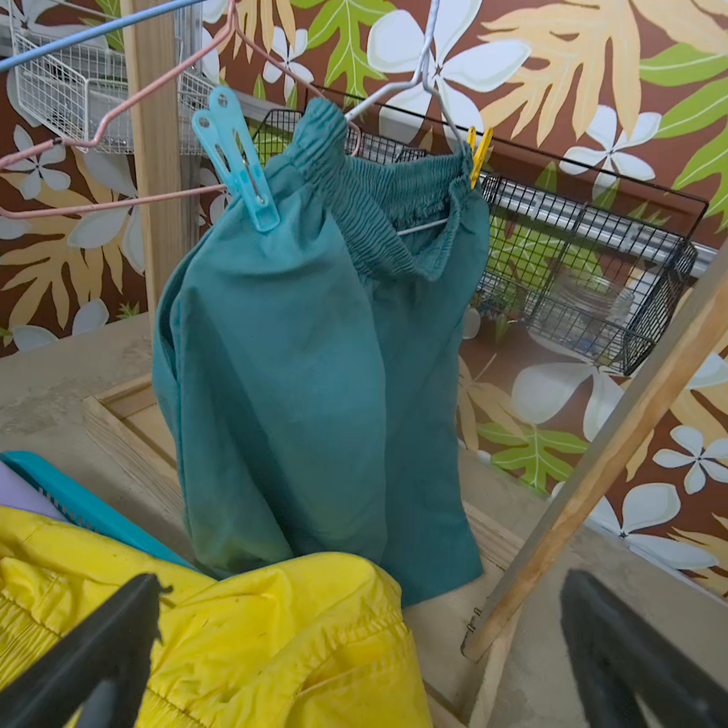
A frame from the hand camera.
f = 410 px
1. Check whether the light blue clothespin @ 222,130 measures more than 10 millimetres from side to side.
Yes.
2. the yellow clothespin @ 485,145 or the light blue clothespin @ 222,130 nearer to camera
The light blue clothespin.
